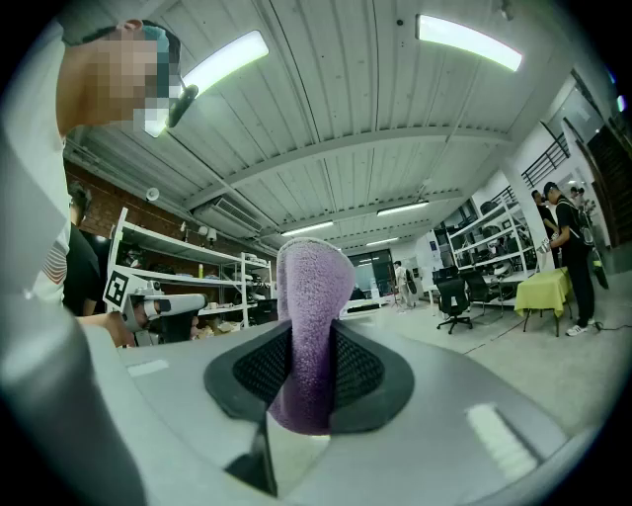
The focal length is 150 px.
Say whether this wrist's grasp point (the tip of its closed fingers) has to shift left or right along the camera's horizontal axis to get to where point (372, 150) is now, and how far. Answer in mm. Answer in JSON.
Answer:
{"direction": "right", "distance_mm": 928}

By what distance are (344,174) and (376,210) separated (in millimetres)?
1495

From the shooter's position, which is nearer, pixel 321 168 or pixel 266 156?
pixel 266 156

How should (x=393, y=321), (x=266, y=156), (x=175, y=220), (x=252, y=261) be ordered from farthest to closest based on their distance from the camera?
(x=393, y=321)
(x=252, y=261)
(x=175, y=220)
(x=266, y=156)

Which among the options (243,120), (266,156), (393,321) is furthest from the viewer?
(393,321)

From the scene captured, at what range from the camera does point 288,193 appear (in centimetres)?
272.2

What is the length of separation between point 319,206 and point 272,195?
1.109 metres

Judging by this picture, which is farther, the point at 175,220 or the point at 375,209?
the point at 375,209

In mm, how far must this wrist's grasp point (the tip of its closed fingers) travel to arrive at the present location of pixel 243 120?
2028

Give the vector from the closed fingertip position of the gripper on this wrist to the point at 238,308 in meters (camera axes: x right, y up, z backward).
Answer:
(-1.251, -0.998, -2.239)

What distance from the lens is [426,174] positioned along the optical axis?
2406 mm

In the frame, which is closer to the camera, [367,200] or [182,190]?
[182,190]

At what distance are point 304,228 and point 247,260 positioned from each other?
1443 mm

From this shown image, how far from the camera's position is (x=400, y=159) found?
6.789ft

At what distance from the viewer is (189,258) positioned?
223.3cm

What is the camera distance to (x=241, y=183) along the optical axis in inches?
79.60

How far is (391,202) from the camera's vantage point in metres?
3.367

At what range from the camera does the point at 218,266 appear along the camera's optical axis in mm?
2876

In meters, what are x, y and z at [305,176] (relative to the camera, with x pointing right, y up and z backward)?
(-0.090, 1.199, -2.355)

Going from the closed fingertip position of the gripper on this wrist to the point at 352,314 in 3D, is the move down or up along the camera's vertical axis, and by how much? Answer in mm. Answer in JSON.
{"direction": "down", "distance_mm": 907}

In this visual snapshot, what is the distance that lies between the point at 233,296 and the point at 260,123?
3.191m

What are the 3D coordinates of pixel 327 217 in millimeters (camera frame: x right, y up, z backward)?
(409, 765, -3707)

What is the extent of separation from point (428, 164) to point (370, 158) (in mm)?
1224

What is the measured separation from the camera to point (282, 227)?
3.964 meters

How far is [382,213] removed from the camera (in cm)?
314.4

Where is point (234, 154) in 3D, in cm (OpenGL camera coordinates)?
(-103.5, 126.8, -170.6)

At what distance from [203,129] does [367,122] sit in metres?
1.964
